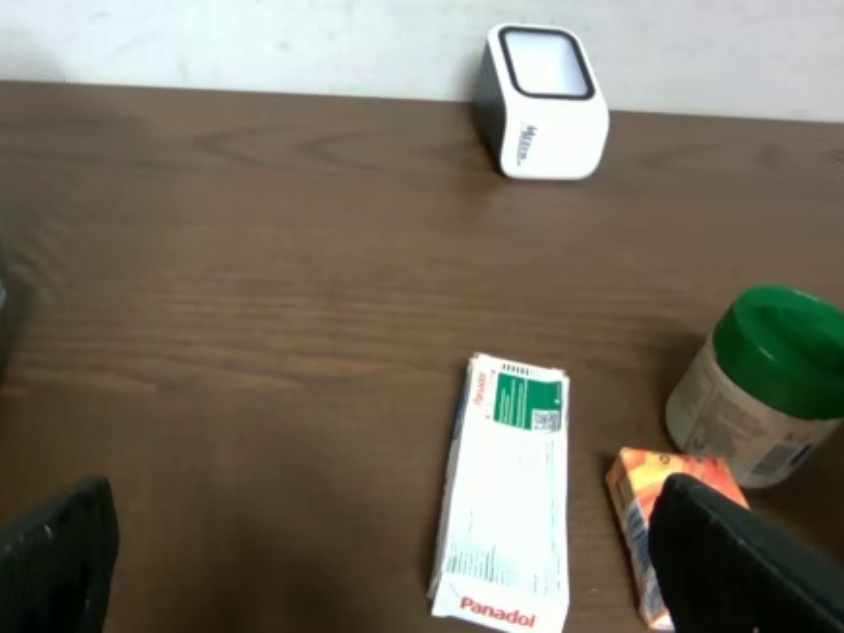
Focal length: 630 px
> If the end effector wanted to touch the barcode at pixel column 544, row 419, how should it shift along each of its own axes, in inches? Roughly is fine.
Right 3 in / down 5 in / forward 7 in
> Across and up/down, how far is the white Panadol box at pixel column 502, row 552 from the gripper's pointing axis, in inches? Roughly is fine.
Right 2 in / down 5 in
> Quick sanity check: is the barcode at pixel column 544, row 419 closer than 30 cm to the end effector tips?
Yep
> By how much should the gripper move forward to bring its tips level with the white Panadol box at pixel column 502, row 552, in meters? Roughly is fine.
~0.11 m
